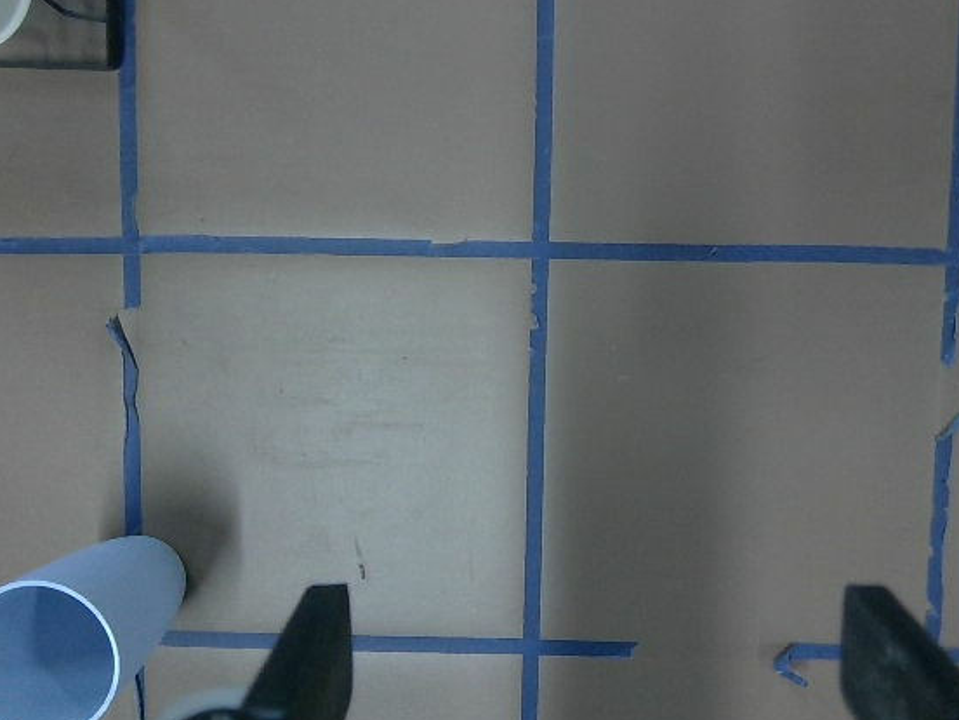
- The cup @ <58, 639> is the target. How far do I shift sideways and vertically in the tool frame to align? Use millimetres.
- left: 270 millimetres, down: 148 millimetres
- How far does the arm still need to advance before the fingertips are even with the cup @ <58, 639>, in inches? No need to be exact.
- 10 inches
